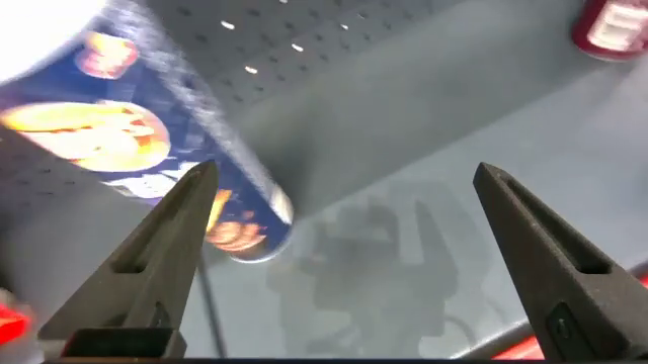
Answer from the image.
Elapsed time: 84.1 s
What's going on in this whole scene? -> Two dark gripper fingers reach in from the left and right over a smooth grey shelf with a perforated back panel. A blue cylindrical package with pictures of food stands on the left, and a dark red item with a pale label is in the top right corner. There are faint reflections on the shelf and some bright red at the lower edges of the view.
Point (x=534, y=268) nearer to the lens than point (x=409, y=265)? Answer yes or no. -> yes
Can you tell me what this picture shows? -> A gripper with two dark fingers is open over a grey shelf, with a blue can-shaped package decorated with food pictures on the left.
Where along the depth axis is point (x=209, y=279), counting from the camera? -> 27.1 centimeters
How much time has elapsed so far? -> 84.1 seconds
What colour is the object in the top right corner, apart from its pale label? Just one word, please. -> Red
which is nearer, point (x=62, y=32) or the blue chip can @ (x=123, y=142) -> point (x=62, y=32)
